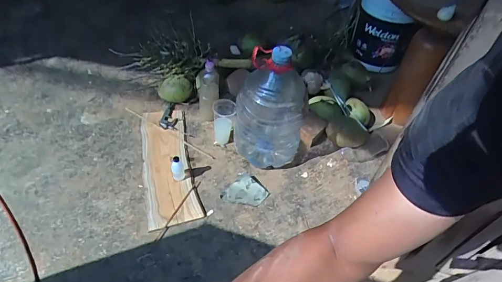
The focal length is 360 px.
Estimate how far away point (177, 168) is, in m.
1.211
